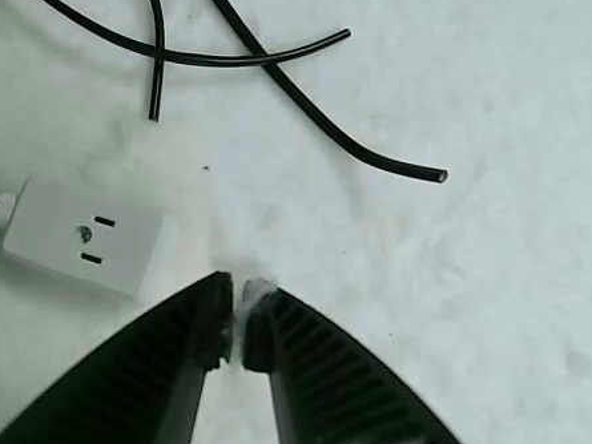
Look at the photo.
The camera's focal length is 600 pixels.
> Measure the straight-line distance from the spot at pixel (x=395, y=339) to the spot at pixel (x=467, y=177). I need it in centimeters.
Straight line: 6.2 cm.
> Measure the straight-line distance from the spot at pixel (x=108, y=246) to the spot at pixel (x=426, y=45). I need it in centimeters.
Straight line: 13.3 cm.
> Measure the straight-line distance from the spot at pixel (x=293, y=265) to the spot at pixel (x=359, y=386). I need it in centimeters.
Straight line: 10.3 cm.
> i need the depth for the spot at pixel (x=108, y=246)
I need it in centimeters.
17.9 cm from the camera.
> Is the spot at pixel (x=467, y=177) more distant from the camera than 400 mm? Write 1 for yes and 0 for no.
0
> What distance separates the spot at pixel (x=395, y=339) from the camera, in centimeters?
Around 20.2 cm.
